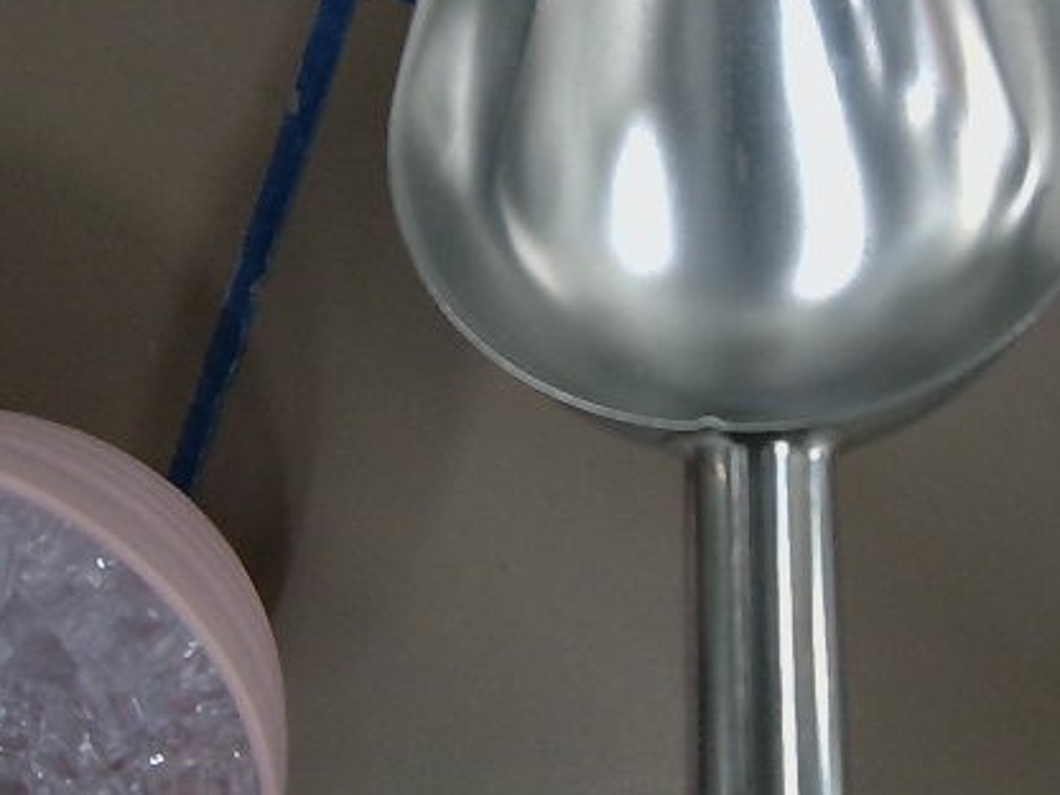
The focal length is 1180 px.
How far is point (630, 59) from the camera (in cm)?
15.6
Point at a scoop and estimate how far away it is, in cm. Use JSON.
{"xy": [755, 110], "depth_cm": 15.0}
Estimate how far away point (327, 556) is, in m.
0.38
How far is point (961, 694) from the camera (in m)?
0.40
